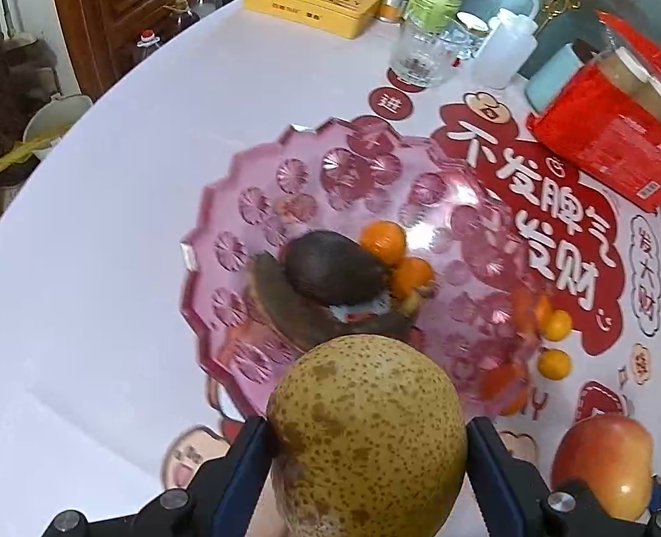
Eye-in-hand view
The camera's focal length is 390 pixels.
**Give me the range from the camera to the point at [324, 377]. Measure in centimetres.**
About 10.2 centimetres

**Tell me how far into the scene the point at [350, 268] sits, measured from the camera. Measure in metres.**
About 0.286 metres

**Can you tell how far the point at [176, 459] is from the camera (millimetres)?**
About 256 millimetres

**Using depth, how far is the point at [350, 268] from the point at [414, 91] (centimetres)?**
About 31.4 centimetres

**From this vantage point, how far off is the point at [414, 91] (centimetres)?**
About 46.9 centimetres

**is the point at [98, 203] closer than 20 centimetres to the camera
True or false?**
False

